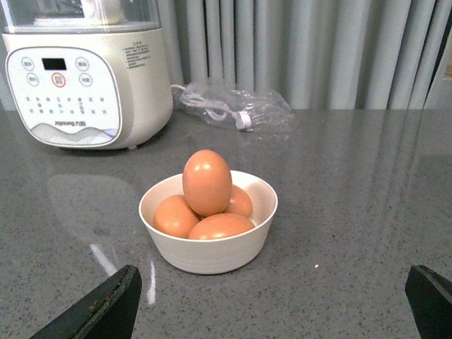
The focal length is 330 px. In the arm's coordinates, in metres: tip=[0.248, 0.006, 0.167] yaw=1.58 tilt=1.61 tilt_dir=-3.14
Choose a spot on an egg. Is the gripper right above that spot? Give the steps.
Egg: at (206, 181)
Going straight down, the gripper lands: below the image
Error right in the image ≈ -0.036 m
Error up in the image ≈ 0.158 m
Image right, in the arm's axes = (cos(yaw), sin(yaw)) = (cos(1.58), sin(1.58)) = (-0.009, 1.000)
Image up, in the arm's axes = (-sin(yaw), cos(yaw)) = (-1.000, -0.009)
Move = error right · image right + error up · image up = -0.036 · (-0.009, 1.000) + 0.158 · (-1.000, -0.009) = (-0.158, -0.037) m
Goal = tip + move = (0.248, 0.006) + (-0.158, -0.037) = (0.090, -0.031) m
Length of the move = √((-0.158)² + (-0.037)²) = 0.162 m
Lined up (within 0.02 m)? 0.162 ≥ 0.02, so no
